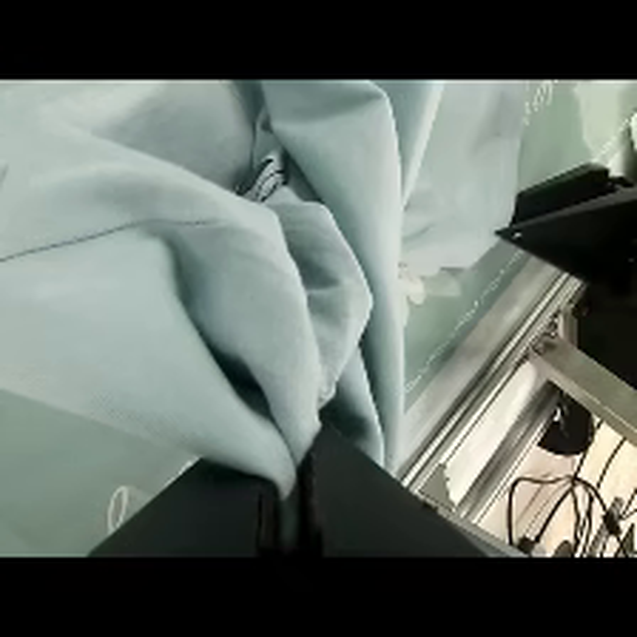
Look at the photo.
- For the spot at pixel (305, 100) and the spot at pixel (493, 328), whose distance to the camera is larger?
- The spot at pixel (493, 328)
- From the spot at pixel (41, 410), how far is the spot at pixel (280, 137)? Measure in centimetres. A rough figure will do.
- Roughly 14cm
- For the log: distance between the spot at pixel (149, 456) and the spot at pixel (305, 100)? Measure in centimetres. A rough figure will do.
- Roughly 17cm
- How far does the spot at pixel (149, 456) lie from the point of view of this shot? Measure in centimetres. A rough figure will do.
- Roughly 31cm
